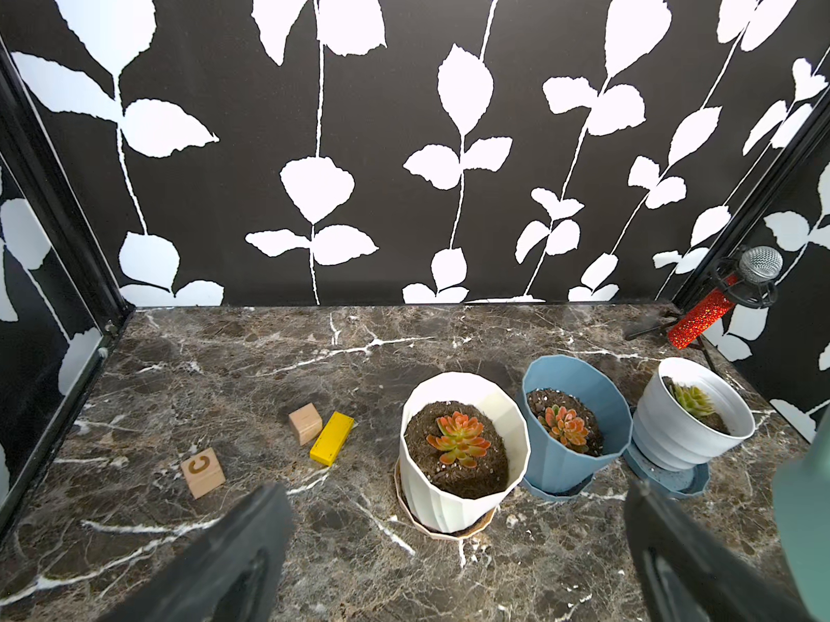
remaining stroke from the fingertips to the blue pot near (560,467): 0.210 m.
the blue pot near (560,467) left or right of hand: Right.
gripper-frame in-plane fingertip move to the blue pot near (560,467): Right 0.117 m, down 0.246 m.
